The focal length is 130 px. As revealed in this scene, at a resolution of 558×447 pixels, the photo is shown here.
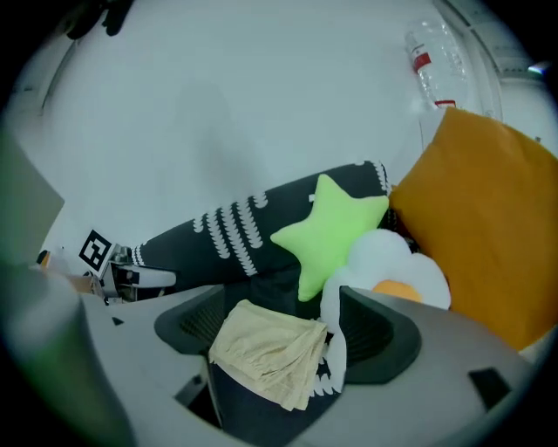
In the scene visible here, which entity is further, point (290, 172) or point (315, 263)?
point (290, 172)

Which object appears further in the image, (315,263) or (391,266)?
(315,263)

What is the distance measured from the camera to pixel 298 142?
422 mm

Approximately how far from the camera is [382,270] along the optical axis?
0.696ft

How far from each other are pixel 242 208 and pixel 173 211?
336 millimetres

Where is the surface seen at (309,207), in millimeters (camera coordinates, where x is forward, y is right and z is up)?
(423, 98, 51)

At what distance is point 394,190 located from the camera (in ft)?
1.107

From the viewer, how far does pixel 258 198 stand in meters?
0.453

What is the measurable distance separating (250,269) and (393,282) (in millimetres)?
445

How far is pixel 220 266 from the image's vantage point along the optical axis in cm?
48.1

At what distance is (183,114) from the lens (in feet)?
1.104

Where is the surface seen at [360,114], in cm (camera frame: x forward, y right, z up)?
(37.8, 31.2, 41.9)

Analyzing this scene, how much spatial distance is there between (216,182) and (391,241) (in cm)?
55.2

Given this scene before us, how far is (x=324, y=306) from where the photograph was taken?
0.259 metres

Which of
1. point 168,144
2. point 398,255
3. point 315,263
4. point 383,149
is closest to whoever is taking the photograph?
point 398,255

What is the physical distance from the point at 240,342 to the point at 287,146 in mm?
608

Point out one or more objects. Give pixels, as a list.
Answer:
- shorts (266, 354)

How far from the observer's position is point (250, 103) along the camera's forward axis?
35.2 centimetres
